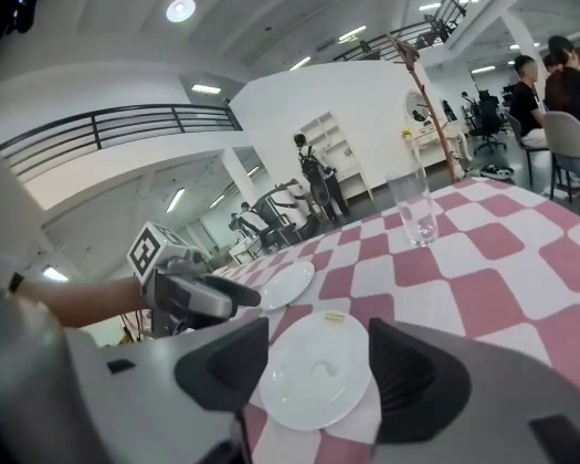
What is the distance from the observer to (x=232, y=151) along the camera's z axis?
3403mm

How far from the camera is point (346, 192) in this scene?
138.73 inches

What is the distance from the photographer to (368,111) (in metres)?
2.597

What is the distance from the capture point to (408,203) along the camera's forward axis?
208 millimetres

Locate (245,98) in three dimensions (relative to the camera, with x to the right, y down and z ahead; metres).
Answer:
(-1.162, -3.190, 3.458)

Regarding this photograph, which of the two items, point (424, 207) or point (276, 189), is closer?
point (424, 207)

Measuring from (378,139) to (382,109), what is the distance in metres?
0.601

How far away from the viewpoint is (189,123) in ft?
9.743

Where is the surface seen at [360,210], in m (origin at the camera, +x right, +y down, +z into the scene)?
(1.241, -0.392, 2.762)

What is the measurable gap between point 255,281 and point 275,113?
3.972 m

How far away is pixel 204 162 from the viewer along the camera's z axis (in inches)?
148.21

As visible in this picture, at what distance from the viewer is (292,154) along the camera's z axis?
11.816 feet

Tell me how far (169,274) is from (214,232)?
6373mm

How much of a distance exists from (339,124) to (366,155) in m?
0.824

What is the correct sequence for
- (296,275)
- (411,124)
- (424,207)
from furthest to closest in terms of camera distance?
1. (411,124)
2. (296,275)
3. (424,207)

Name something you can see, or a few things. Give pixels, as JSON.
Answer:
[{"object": "glass", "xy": [412, 207]}]

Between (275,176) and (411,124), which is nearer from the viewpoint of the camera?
(411,124)

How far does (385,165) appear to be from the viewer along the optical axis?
9.540 feet
